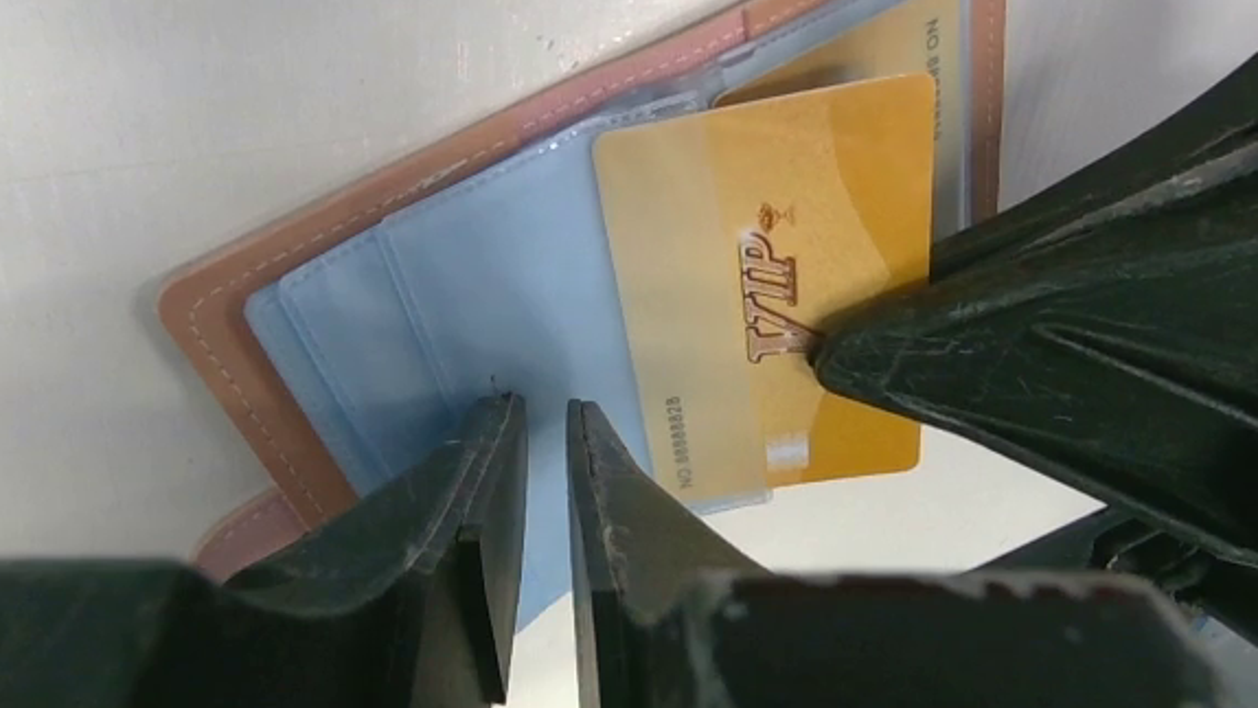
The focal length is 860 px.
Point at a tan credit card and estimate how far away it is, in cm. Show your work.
Location: (759, 218)
Opposite edges: (625, 318), (926, 268)
Apparent size = √((926 − 625)² + (318 − 268)²) = 305 px
True size ≈ 5.4 cm
Depth = focal length × true size / apparent size = 860 × 5.4 / 305 = 15.2 cm
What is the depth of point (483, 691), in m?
0.110
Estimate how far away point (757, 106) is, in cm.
13.7
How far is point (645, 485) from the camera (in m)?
0.100
